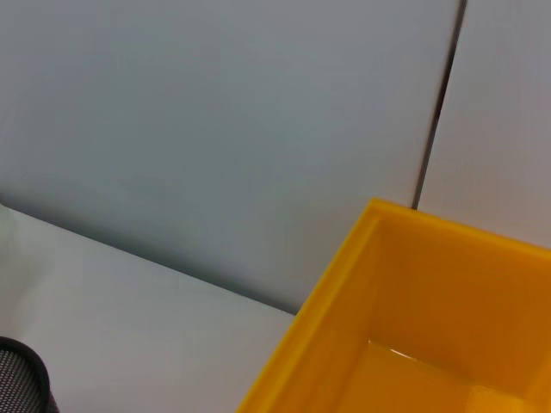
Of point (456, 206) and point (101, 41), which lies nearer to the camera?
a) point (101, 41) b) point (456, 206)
b) point (456, 206)
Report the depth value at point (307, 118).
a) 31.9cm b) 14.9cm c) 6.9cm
a) 31.9cm
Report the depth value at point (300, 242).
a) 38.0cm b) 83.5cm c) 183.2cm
a) 38.0cm
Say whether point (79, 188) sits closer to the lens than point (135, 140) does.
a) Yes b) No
b) No
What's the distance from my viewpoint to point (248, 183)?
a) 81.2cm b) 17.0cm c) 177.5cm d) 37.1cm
d) 37.1cm
